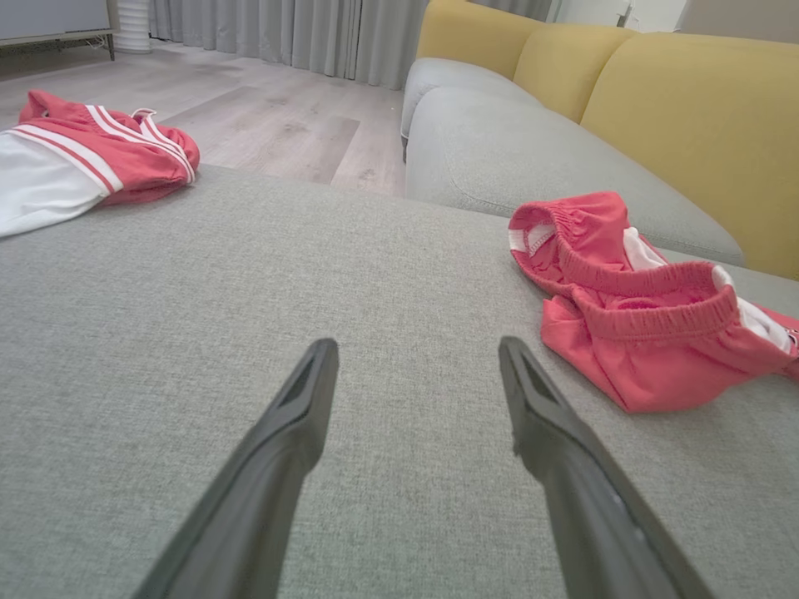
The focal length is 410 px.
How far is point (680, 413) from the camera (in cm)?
23.0
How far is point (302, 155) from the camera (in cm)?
158.2
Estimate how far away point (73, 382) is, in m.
0.174
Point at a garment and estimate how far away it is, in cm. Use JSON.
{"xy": [657, 317], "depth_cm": 20.6}
